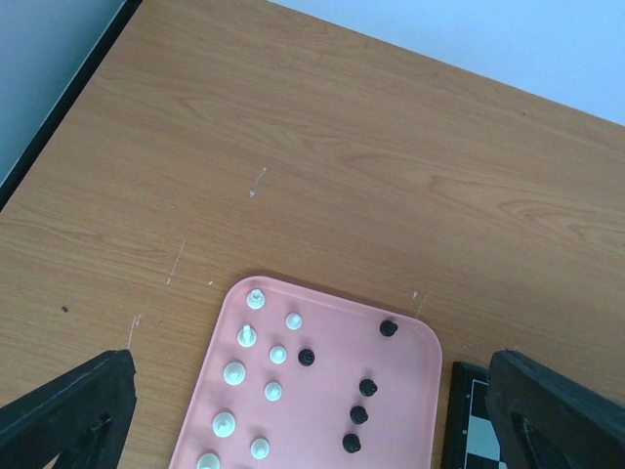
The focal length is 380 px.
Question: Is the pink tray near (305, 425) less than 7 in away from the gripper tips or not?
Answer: No.

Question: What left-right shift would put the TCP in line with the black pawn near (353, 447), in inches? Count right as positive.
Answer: +1.5

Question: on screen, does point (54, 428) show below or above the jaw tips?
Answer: Below.

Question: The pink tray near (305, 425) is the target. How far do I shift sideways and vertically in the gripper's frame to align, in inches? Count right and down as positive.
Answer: [-0.2, +8.9]

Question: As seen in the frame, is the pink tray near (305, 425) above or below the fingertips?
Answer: Below.

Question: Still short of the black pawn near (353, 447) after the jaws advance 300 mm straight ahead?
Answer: No.

